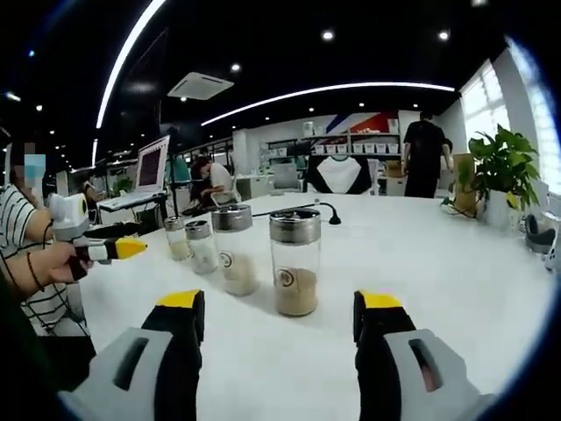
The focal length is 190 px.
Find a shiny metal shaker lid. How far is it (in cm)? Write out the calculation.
Location: (296, 227)
Opposite edges: (269, 226), (320, 226)
Size in pixels = 320 - 269 = 51 px
Real size ≈ 4.9 cm
Depth = focal length × real size / size in pixels = 190 × 4.9 / 51 = 18.3 cm
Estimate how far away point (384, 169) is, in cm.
248.0
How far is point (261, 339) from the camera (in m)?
0.160
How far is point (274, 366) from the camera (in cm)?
12.6
